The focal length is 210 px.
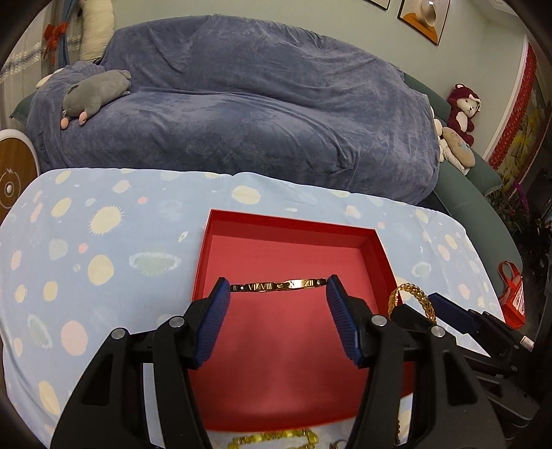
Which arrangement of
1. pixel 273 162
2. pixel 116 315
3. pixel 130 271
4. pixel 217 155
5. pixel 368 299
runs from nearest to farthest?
pixel 116 315 < pixel 130 271 < pixel 368 299 < pixel 217 155 < pixel 273 162

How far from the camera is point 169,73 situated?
0.864 m

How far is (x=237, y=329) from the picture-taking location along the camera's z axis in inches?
8.32

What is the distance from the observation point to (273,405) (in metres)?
0.159

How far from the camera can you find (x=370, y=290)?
28.1 cm

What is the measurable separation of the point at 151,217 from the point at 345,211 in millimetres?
342

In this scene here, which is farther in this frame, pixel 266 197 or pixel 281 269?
pixel 266 197

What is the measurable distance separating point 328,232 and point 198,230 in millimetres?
187

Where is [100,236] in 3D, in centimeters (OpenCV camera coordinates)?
(-26.4, 1.8, 23.8)

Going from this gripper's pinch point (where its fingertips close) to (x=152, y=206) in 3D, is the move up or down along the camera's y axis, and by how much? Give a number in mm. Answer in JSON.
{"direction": "up", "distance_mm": 64}

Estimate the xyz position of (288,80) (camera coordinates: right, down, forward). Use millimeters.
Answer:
(67, -760, 940)

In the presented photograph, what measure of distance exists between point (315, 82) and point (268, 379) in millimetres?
1244

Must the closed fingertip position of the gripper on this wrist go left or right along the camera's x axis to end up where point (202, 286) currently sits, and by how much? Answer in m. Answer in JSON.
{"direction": "left", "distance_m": 0.084}

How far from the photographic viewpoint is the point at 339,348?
216mm

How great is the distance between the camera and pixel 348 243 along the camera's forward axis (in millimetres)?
321

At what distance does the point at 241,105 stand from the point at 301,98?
1.213ft

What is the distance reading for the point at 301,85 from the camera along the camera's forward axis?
3.130 feet

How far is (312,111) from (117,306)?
110.6 cm

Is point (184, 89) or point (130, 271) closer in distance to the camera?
point (130, 271)

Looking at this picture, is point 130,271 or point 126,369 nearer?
point 126,369

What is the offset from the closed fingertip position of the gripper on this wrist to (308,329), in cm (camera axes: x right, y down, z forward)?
(3.8, 8.9, 9.8)

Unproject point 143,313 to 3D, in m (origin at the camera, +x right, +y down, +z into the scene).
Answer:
(-0.153, 0.102, 0.193)

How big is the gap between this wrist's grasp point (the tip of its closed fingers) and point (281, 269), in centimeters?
15.0

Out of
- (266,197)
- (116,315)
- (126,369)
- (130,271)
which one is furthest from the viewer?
(266,197)

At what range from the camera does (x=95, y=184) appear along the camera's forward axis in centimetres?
30.2

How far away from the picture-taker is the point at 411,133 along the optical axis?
0.980m

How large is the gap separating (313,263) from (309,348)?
0.122m
